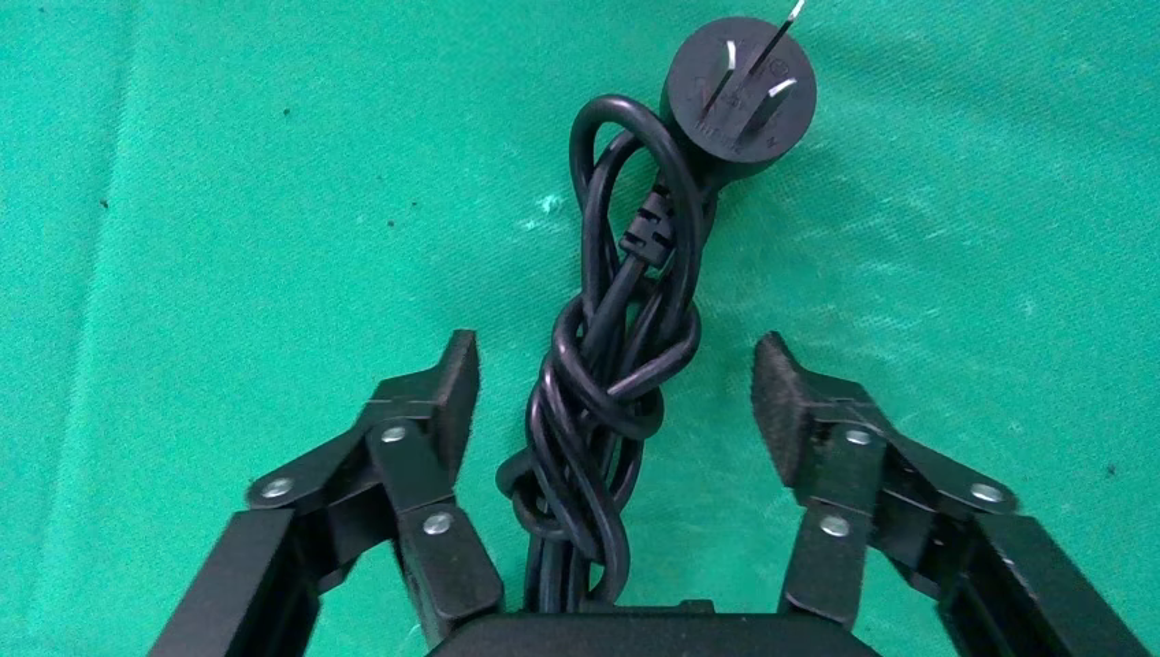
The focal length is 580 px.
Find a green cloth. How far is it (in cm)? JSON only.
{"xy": [316, 144], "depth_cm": 17.5}
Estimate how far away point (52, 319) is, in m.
0.187
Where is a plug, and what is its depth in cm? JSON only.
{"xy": [739, 96], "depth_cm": 13.4}
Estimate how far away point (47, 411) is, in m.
0.190
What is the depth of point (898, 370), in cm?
17.4
